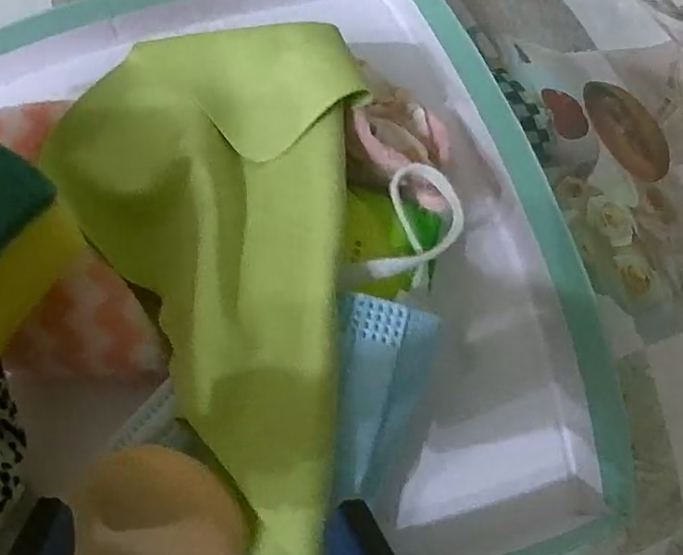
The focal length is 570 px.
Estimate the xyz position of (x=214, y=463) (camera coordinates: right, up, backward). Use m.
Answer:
(-0.030, -0.045, -0.130)

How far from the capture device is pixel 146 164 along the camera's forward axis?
0.15 meters

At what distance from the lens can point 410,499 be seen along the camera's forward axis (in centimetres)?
16.0

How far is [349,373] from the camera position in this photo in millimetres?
134

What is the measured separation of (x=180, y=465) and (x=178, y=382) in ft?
0.08

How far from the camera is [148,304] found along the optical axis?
0.16 meters

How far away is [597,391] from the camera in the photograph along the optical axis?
0.16 metres

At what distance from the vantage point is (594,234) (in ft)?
0.67

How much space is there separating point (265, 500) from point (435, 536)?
0.07 metres

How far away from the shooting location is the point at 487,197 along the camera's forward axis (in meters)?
0.20

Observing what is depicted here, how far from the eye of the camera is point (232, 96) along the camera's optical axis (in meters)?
0.15

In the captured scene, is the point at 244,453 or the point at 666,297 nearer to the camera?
the point at 244,453

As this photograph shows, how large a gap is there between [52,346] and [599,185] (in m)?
0.21

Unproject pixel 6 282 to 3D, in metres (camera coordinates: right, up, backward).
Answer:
(-0.070, 0.001, -0.106)

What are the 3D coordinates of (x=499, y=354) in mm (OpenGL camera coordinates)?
(52, -23, -178)

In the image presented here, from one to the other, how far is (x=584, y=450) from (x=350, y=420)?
0.08 meters

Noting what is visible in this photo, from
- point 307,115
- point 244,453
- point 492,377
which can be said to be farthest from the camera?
point 492,377

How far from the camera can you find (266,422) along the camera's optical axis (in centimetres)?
12.5

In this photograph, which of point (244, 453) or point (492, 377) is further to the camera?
point (492, 377)

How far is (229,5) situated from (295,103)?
10.4 centimetres

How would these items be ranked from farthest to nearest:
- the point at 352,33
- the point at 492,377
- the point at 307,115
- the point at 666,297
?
1. the point at 352,33
2. the point at 666,297
3. the point at 492,377
4. the point at 307,115

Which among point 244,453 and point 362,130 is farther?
point 362,130
